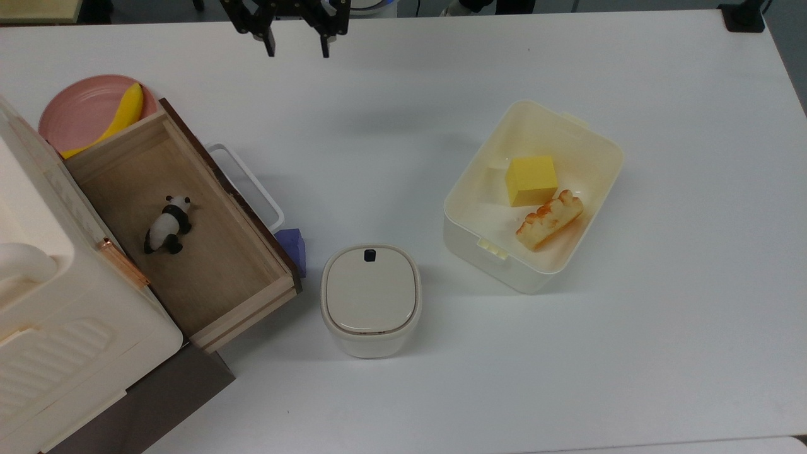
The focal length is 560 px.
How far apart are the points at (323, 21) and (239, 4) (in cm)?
9.2
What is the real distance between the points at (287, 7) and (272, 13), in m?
0.017
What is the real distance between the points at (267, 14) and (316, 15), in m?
0.054
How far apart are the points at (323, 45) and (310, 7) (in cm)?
6.4
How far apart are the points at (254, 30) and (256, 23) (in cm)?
1.4
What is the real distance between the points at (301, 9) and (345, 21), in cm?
5.3
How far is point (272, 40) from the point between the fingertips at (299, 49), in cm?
3.3
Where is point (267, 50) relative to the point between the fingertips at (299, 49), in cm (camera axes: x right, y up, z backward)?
-3.5, -0.6, 1.5
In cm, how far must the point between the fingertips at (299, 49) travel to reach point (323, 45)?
4.1
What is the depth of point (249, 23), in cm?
64.0
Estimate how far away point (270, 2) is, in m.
0.591
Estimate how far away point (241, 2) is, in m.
0.612
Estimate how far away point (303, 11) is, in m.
0.603
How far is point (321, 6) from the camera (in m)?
0.635
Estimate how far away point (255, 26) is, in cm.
64.2
